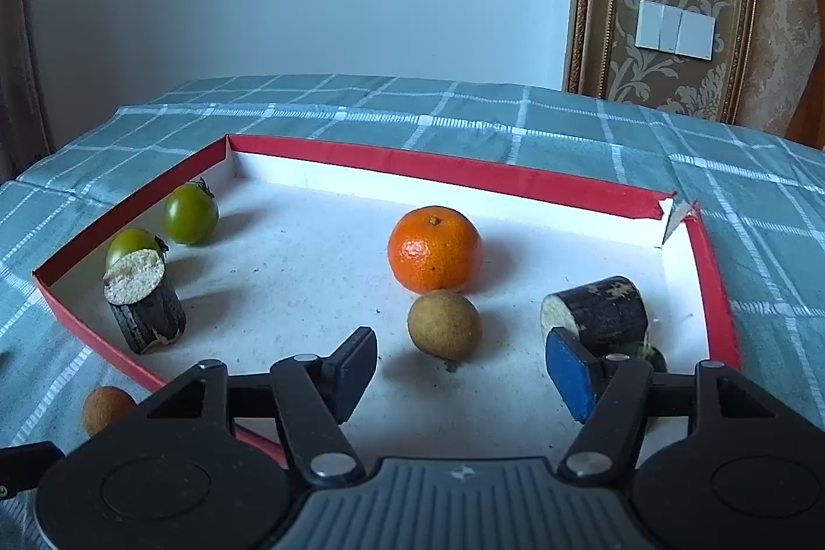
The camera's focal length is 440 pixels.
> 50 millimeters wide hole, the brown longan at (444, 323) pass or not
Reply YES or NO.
YES.
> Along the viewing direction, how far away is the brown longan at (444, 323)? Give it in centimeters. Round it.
16 centimeters.
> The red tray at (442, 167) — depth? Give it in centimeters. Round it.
26 centimeters.
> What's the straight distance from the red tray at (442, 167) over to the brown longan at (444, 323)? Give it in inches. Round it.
5 inches.
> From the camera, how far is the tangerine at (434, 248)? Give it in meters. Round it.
0.19 meters.
